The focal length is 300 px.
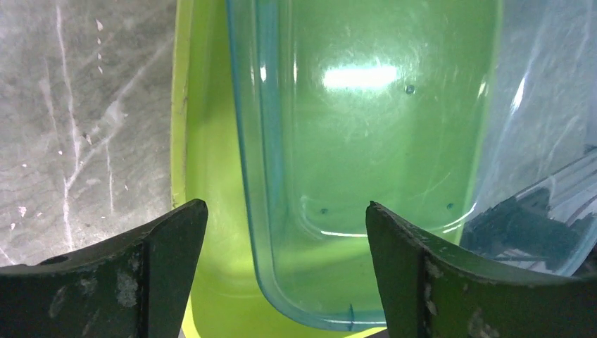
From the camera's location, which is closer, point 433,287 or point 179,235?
point 433,287

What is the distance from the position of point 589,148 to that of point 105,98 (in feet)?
2.558

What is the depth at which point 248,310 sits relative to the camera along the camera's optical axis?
277 mm

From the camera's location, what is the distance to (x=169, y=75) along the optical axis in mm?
240

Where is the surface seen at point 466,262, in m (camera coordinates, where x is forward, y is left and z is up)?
(0.076, -0.042, -0.023)

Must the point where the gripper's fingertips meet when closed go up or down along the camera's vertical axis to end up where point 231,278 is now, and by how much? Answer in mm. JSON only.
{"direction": "down", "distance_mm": 85}

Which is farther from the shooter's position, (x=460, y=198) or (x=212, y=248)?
(x=460, y=198)

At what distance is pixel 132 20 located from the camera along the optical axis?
22.2cm

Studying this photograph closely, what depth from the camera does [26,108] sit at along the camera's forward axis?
0.677ft

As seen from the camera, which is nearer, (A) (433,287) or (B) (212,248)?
(A) (433,287)

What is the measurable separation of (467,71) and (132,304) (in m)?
0.407

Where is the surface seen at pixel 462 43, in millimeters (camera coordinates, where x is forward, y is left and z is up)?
(346, -190, 147)

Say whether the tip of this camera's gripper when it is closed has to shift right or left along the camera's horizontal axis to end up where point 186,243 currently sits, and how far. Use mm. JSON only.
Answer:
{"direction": "left", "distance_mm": 39}

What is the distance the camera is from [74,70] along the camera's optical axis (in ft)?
0.701

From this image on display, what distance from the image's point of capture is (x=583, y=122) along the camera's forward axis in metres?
0.540

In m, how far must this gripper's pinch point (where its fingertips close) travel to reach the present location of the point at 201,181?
0.137

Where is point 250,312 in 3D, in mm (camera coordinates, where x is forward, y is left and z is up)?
(277, 43, -129)

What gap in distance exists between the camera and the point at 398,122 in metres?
0.323

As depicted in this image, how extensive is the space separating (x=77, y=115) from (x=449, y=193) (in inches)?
16.08

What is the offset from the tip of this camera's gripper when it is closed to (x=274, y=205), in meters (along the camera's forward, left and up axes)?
(0.132, 0.016, -0.015)

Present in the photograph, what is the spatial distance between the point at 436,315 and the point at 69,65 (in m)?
0.262

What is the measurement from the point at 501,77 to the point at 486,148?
10.0 centimetres

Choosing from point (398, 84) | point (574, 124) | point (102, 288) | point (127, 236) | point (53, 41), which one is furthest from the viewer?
point (574, 124)

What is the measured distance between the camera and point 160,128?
24.6 cm

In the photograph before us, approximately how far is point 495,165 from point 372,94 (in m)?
0.278

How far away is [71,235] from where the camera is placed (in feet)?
0.769

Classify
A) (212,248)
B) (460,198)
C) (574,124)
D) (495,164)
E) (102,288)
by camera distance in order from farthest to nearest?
(574,124)
(495,164)
(460,198)
(212,248)
(102,288)
